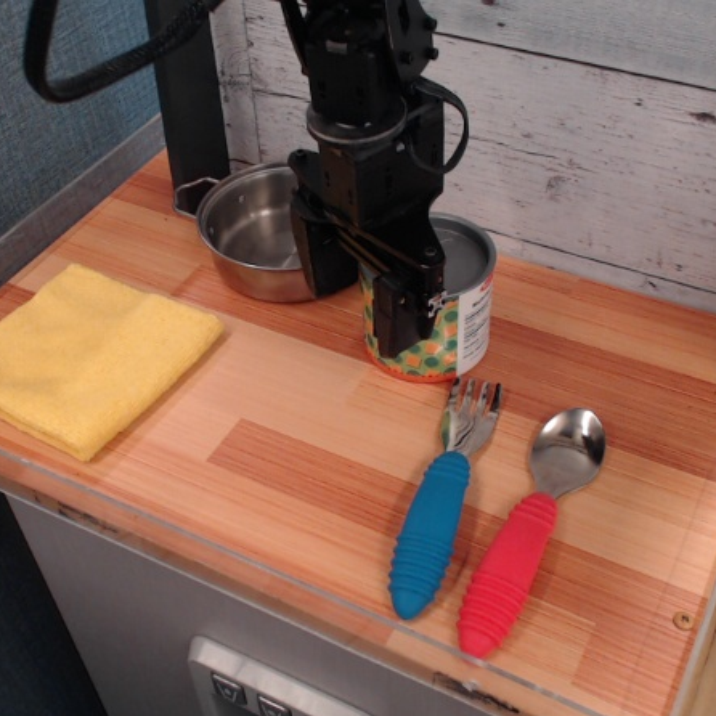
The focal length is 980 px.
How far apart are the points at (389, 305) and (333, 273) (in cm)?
7.1
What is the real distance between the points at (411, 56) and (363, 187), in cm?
5.3
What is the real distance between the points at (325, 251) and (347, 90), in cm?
10.5
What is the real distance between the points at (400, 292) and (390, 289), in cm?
0.4
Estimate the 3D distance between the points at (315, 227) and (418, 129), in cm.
7.5
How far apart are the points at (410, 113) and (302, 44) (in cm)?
4.9
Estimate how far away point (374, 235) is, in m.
0.398
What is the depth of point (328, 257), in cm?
46.1
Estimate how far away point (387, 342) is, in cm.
42.7
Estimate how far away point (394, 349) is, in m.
0.427
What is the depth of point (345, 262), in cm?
47.0
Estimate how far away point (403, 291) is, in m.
0.399
